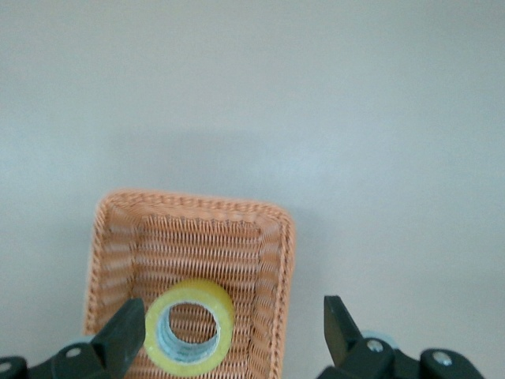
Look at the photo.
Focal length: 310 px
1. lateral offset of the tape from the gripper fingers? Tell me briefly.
About 8.5 centimetres to the left.
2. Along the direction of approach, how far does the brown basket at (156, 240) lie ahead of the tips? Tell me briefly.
Estimated 25.7 centimetres.
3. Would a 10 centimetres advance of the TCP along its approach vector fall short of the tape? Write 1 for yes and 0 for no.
1
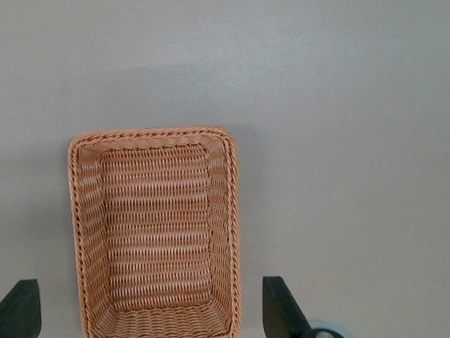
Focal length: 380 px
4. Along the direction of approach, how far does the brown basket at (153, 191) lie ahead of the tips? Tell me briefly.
Estimated 44.4 centimetres.
